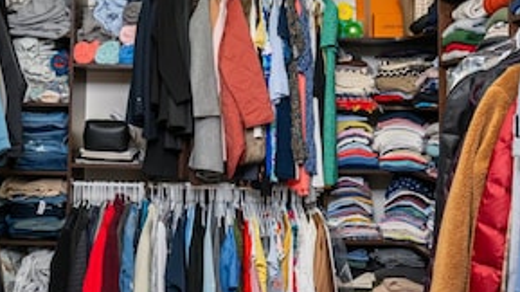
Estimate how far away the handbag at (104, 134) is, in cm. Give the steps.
Opposite edges: (82, 136), (131, 136)
True span ≈ 24.8 cm
Span in pixels = 131 - 82 = 49 px
Focal length ≈ 520 px
Distance from the camera = focal length × true span / span in pixels = 520 × 24.8 / 49 = 263.2 cm
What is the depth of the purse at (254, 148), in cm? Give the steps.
Opposite edges: (257, 127), (253, 164)
True span ≈ 17.6 cm
Span in pixels = √((257 - 253)² + (164 - 127)²) = 37 px
Distance from the camera = focal length × true span / span in pixels = 520 × 17.6 / 37 = 247.4 cm
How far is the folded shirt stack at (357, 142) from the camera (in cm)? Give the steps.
Opposite edges: (356, 115), (356, 169)
True span ≈ 28.2 cm
Span in pixels = 169 - 115 = 54 px
Distance from the camera = focal length × true span / span in pixels = 520 × 28.2 / 54 = 271.6 cm
